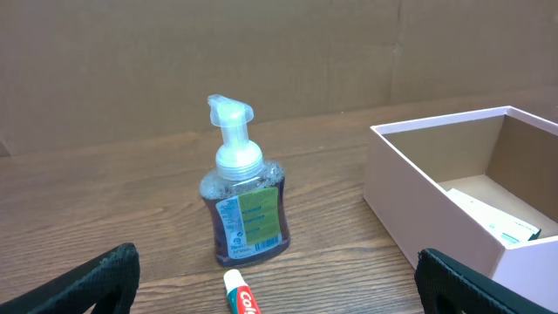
**Question:** The gripper stays where it is. In which sideways direction in the picture should the toothpaste cap located at <233, 279> be moved to line up with it?
**Answer:** Right

**Question:** As pictured, are the gripper fingers to the right or the left of the soap pump bottle located at <241, 187>?
**Answer:** Right

**Question:** Is the toothpaste tube located at <241, 297> past the 10 centimeters mark from the gripper's fingertips when measured in a straight line?
**Answer:** Yep

**Question:** Looking at the photo, should the gripper move up or down to increase its distance from the toothpaste cap located at <233, 279>?
**Answer:** Up

**Question:** Judging by the image, which way, down or up, should the soap pump bottle located at <241, 187> go to reach the toothpaste tube located at <241, 297>?
**Answer:** Down

